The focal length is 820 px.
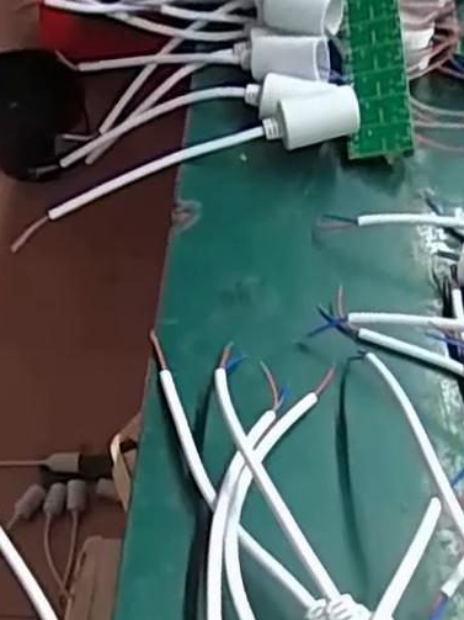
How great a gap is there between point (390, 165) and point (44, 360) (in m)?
1.103

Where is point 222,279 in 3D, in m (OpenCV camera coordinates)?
(-0.004, -0.014, 0.416)

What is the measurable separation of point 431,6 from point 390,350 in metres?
0.274

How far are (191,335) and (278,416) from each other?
68mm

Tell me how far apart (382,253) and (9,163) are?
1.511 metres

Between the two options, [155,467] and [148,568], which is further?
[155,467]

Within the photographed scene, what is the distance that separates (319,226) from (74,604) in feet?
0.765

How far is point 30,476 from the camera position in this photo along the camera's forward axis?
1232 millimetres

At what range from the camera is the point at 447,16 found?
0.543 m

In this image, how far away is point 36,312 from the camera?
153.0cm

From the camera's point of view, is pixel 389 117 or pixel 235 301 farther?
pixel 389 117

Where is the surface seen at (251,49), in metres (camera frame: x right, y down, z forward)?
(0.013, -0.155, 0.535)

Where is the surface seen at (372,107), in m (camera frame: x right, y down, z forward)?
(0.086, -0.119, 0.516)

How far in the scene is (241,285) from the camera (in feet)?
1.367

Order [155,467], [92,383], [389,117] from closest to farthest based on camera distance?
[155,467] → [389,117] → [92,383]

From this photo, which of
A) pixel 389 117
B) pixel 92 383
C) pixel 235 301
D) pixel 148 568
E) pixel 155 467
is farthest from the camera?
pixel 92 383

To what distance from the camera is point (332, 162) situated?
502 millimetres

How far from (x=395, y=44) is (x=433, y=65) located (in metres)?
0.027

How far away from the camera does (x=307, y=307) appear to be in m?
0.412

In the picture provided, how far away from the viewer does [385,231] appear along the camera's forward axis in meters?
0.444

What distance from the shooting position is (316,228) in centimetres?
45.1

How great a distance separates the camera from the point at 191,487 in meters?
0.330

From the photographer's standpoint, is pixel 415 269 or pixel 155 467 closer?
pixel 155 467
